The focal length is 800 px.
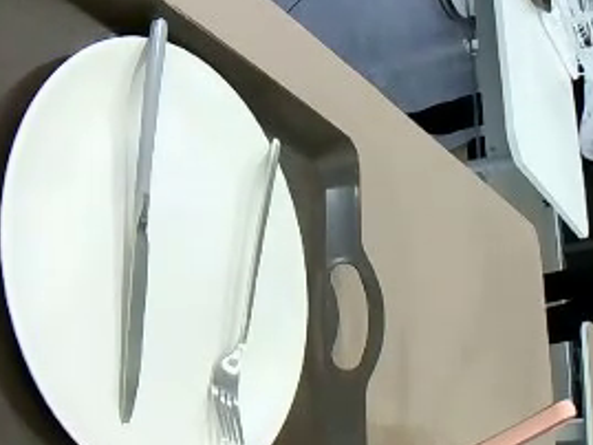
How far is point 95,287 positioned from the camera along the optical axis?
1.303 ft

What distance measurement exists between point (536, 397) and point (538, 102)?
65.6cm

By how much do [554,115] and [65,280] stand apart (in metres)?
1.42

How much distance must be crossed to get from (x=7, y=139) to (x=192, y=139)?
0.439ft

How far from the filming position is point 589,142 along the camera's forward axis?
7.488 ft

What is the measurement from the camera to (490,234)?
3.342ft

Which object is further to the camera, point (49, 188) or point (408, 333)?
point (408, 333)

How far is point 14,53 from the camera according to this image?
1.274 ft

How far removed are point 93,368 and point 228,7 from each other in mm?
293

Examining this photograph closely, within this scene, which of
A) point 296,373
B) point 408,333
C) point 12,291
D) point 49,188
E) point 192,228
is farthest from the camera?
point 408,333

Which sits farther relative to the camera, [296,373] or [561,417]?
[561,417]

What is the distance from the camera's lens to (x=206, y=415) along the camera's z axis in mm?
452

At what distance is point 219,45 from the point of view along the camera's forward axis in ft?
1.64

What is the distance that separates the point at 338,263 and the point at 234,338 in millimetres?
159

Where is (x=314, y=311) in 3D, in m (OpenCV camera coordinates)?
(0.013, 0.067, 0.599)

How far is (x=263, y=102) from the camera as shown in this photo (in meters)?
0.56

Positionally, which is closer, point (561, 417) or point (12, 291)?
point (12, 291)

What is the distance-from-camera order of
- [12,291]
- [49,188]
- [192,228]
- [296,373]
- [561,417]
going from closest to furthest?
[12,291], [49,188], [192,228], [296,373], [561,417]

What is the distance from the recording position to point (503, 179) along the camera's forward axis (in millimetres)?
1419

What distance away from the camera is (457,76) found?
3841 millimetres

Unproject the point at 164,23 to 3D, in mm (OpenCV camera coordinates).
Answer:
(-77, -114, 447)

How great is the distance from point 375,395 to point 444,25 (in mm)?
3427

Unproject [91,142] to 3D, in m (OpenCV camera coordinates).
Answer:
(-0.107, -0.042, 0.409)
